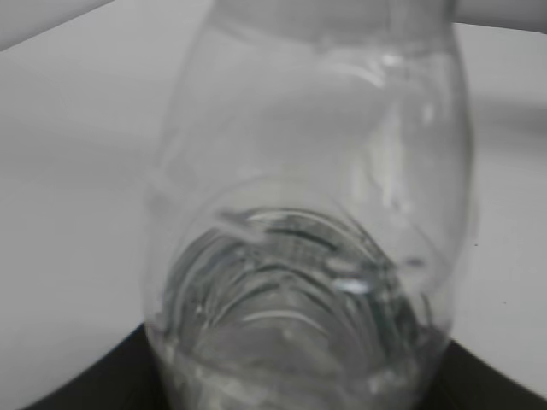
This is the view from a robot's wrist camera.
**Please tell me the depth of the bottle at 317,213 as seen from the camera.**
The camera is 258 millimeters from the bottle at 317,213.

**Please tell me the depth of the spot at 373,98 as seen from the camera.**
The camera is 382 millimeters from the spot at 373,98.

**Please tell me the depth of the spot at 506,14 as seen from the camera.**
The camera is 577 millimeters from the spot at 506,14.

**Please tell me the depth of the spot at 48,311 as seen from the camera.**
The camera is 202 millimeters from the spot at 48,311.

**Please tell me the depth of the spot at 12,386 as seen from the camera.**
The camera is 172 millimeters from the spot at 12,386.

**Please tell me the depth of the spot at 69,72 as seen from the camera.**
The camera is 406 millimeters from the spot at 69,72.

